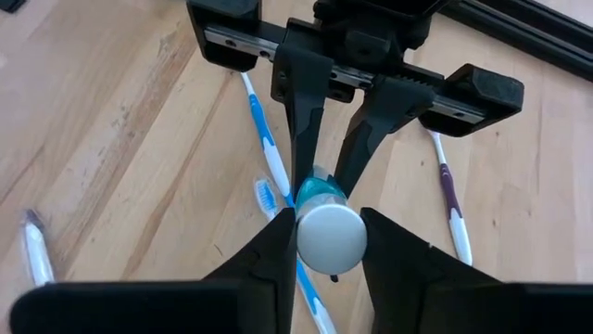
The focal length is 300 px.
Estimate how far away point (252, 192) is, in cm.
28.2
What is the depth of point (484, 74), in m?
0.16
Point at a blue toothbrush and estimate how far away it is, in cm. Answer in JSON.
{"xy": [320, 314], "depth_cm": 25.2}
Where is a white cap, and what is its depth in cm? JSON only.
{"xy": [330, 228], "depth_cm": 9.0}
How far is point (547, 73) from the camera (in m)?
0.41
